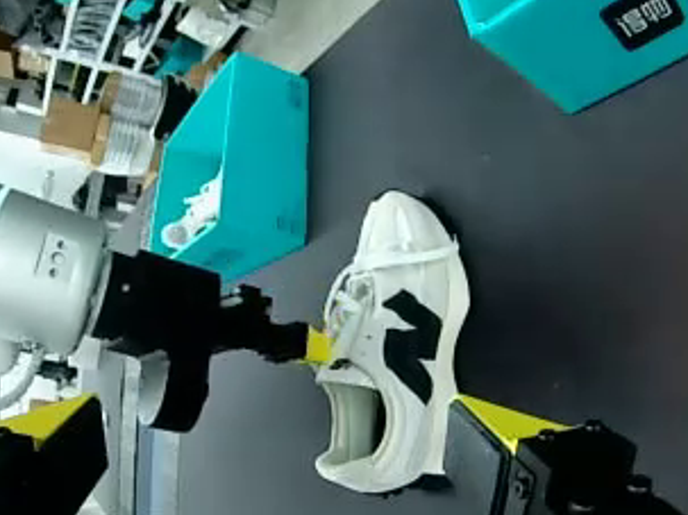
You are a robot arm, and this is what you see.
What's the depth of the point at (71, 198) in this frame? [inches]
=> Close to 171.8 in.
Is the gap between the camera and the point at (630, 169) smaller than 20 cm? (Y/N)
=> N.
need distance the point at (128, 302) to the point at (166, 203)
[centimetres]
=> About 69.3 cm.
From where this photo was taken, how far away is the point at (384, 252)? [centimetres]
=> It's about 43.3 cm away.
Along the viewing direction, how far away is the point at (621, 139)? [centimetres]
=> Its depth is about 32.8 cm.
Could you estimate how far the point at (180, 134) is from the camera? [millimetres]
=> 901 mm from the camera.
